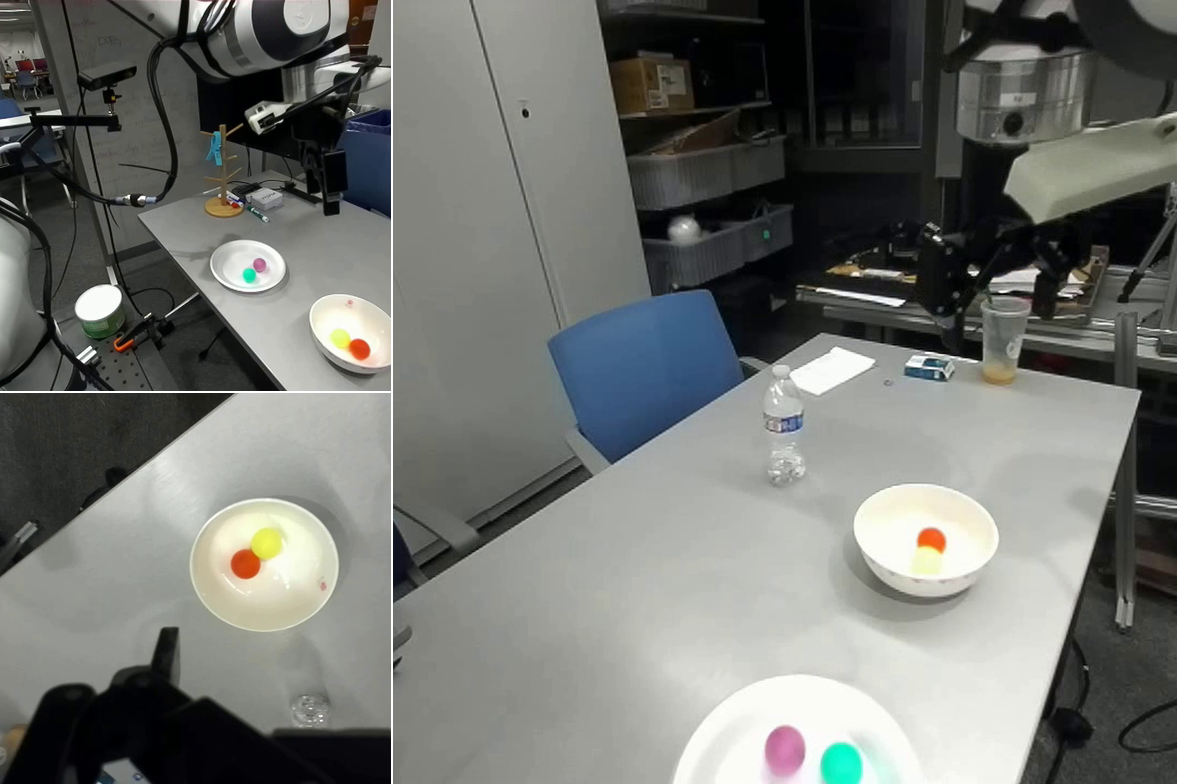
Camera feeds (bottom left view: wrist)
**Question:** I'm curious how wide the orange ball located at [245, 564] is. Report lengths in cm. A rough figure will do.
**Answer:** Best guess: 4 cm.

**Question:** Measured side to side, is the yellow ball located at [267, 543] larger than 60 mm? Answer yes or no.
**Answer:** no

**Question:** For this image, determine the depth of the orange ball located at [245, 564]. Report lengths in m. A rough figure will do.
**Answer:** Estimated at 0.51 m.

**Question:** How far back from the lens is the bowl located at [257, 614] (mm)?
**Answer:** Roughly 533 mm from the viewpoint.

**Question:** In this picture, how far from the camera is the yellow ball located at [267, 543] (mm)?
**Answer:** Close to 487 mm.

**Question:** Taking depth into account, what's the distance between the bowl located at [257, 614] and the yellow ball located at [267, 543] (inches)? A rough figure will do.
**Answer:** I get 4 in.

